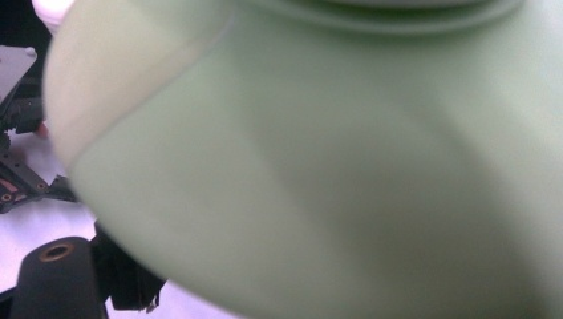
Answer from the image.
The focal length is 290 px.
- Depth estimate for the point at (x=29, y=213), please.
- 265 mm
- Please report the distance between the lens and the point at (x=23, y=150).
- 294 mm
- which is nearer, the point at (x=25, y=180) or the point at (x=29, y=223)
- the point at (x=25, y=180)
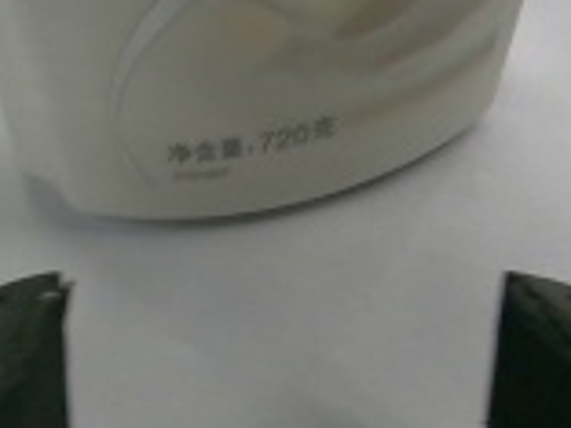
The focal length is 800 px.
- Depth estimate for the point at (x=133, y=265), please.
- 152 mm
- Please report the distance between the lens and the point at (x=56, y=173).
- 148 mm
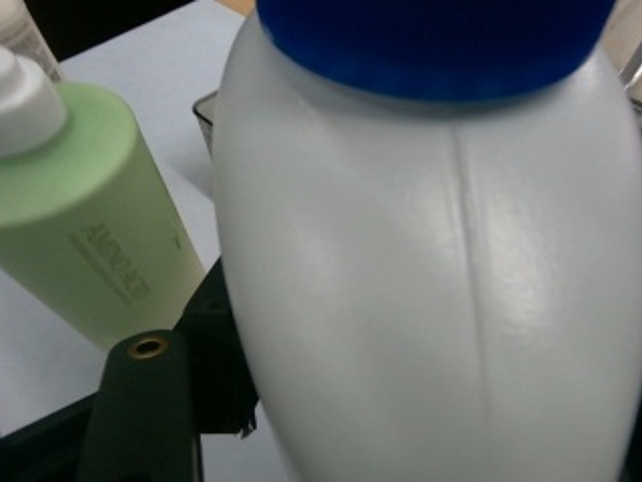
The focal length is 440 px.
- Depth estimate for the point at (x=101, y=246), please.
- 180 mm
- Please report the distance between the lens and the point at (x=141, y=115).
- 457 mm
